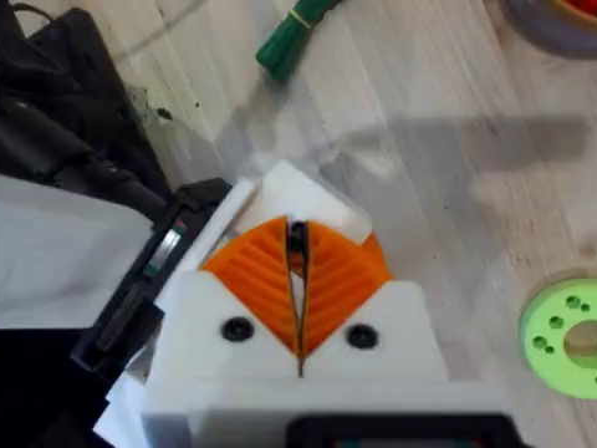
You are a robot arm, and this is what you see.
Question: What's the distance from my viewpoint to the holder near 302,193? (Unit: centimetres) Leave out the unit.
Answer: 19.6

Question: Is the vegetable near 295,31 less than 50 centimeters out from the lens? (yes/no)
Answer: yes

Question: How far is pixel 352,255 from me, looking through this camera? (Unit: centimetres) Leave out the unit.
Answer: 16.4

